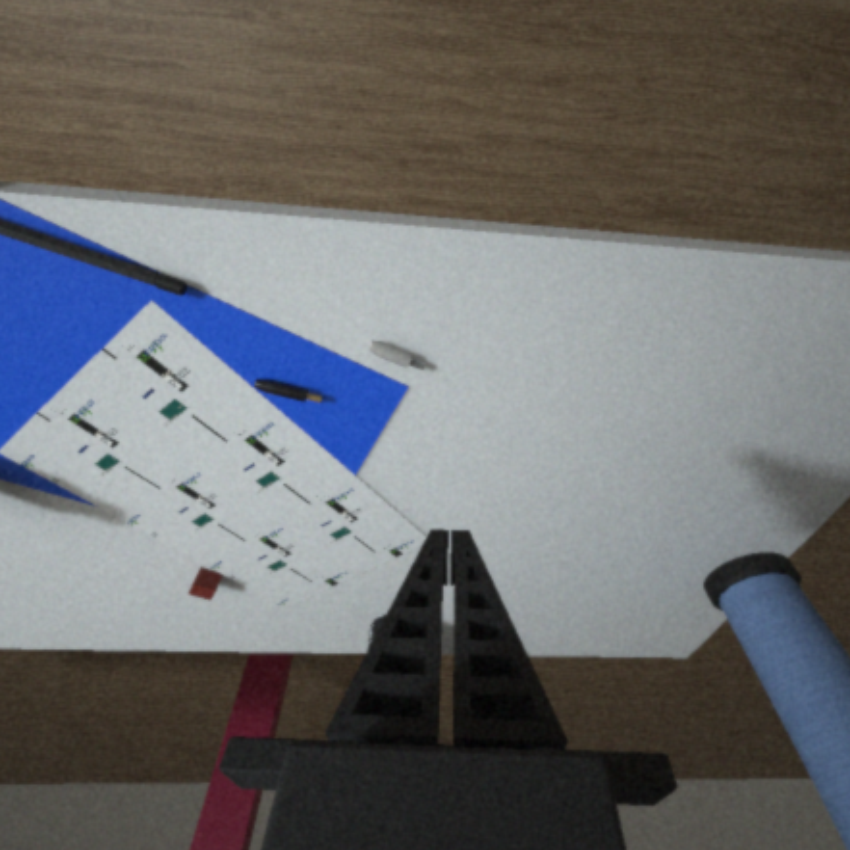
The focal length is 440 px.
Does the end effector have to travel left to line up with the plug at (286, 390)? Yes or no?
Yes
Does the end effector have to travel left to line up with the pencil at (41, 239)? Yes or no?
Yes
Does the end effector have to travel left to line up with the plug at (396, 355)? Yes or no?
Yes
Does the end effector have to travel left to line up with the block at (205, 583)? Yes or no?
Yes
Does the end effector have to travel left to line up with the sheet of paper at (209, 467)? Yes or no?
Yes
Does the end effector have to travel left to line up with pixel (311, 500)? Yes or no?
Yes
